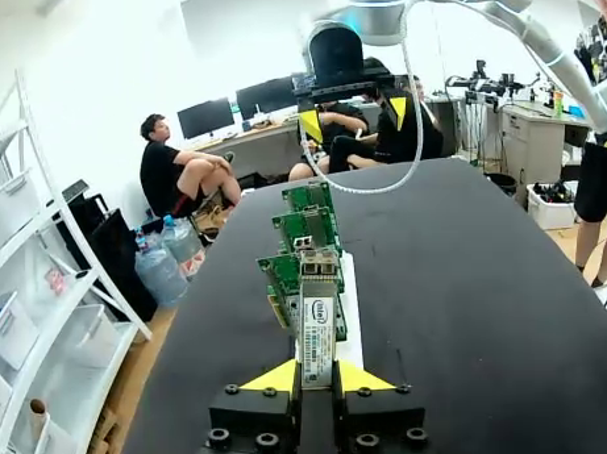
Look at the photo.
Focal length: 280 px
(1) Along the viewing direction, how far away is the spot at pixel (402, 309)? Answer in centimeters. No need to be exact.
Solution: ~33 cm
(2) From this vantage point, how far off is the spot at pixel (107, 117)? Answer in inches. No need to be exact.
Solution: ~72 in
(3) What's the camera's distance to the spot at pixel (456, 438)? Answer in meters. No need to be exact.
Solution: ~0.17 m
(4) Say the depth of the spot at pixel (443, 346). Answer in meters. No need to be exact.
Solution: ~0.27 m
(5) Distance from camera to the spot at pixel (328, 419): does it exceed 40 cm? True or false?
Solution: false
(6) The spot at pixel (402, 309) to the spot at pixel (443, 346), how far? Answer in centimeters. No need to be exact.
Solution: ~8 cm
